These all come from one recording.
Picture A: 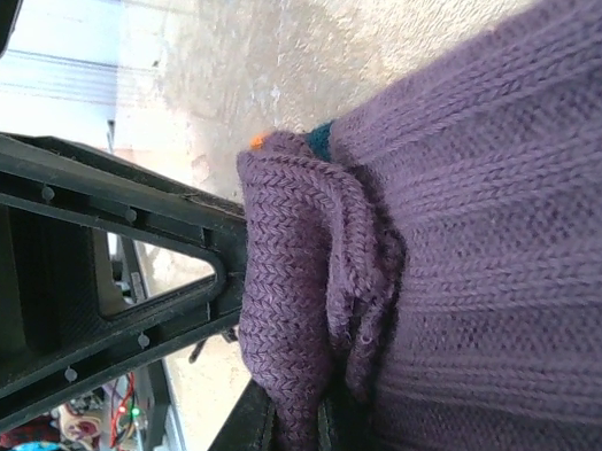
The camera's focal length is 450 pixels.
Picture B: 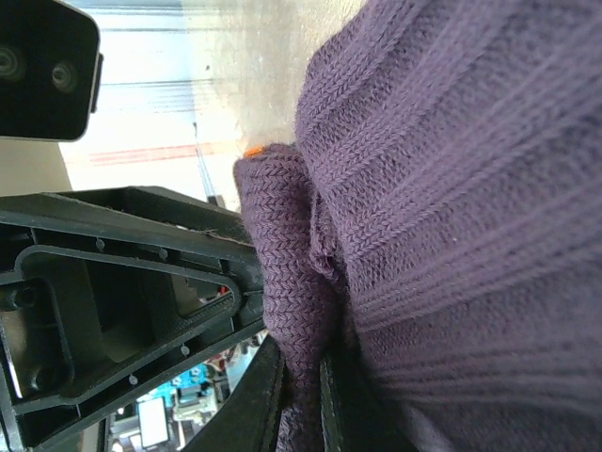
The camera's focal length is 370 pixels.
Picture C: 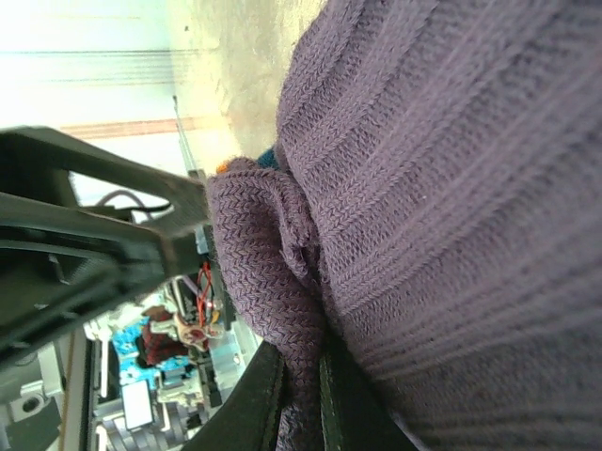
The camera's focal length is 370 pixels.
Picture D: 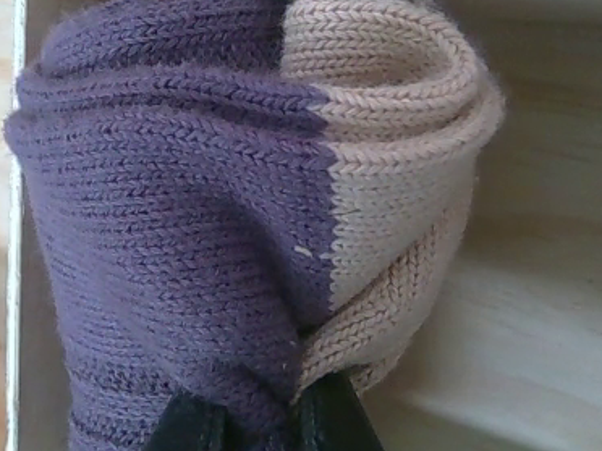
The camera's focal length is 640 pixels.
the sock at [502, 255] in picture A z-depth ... 62 millimeters
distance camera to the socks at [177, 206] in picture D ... 73 millimeters
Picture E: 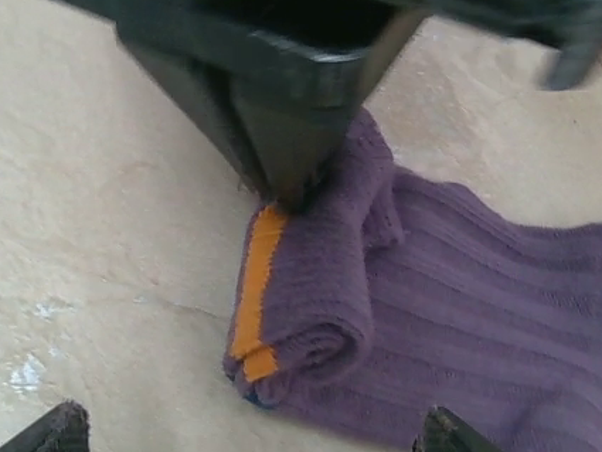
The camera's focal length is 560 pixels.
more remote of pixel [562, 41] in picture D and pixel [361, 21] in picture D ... pixel [562, 41] in picture D
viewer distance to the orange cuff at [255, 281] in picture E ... 136 millimeters
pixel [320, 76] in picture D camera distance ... 78 millimeters
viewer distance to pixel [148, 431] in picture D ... 87 millimeters
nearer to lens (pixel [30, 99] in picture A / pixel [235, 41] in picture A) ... pixel [235, 41] in picture A
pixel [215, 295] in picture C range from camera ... 341 millimeters
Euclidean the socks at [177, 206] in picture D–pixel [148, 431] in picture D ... 34 millimeters
